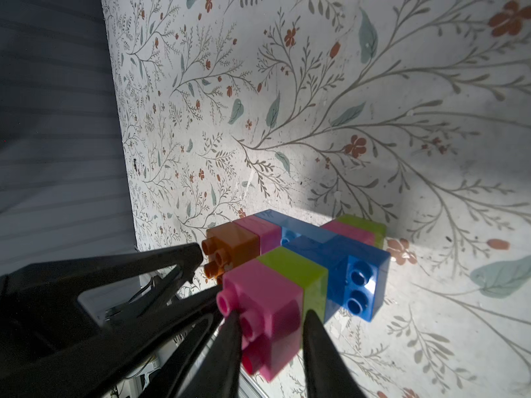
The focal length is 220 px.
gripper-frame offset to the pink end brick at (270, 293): left by 0.3 cm / up by 1.5 cm / forward by 0.1 cm
